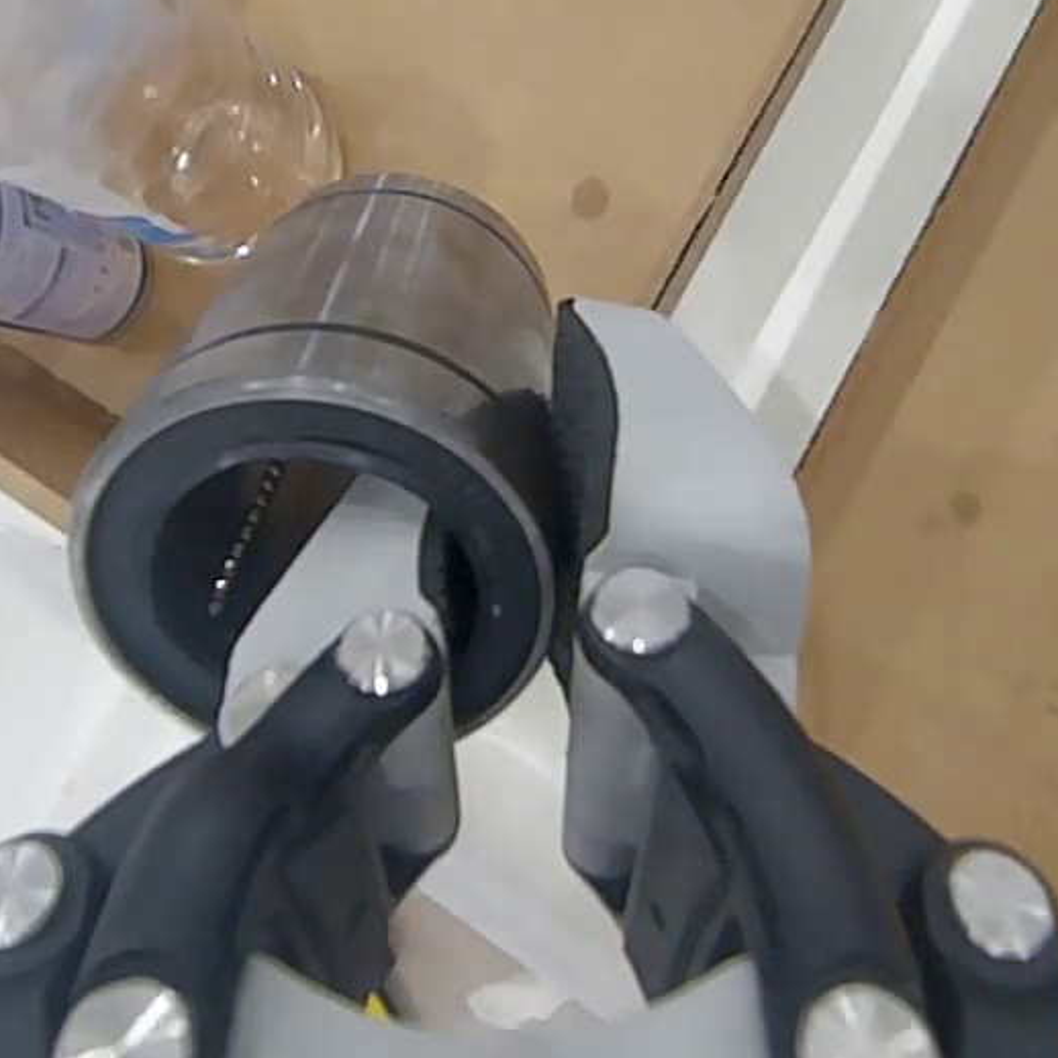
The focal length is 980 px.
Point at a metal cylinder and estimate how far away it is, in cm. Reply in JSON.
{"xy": [358, 342], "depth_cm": 10.4}
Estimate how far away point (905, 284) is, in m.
0.262
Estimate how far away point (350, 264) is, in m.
0.120
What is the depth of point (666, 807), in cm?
8.1
